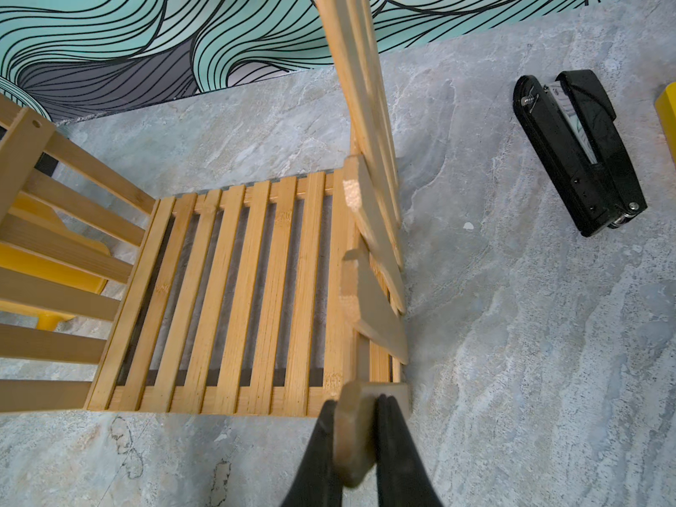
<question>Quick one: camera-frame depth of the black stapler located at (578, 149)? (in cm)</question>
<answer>I'd estimate 23 centimetres.</answer>
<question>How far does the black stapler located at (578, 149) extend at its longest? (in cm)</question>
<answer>Somewhere around 13 centimetres.</answer>
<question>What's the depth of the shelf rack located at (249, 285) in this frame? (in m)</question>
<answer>Close to 0.26 metres.</answer>
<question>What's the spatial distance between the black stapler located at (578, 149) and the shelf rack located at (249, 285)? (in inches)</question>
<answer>Straight line: 12 inches.</answer>
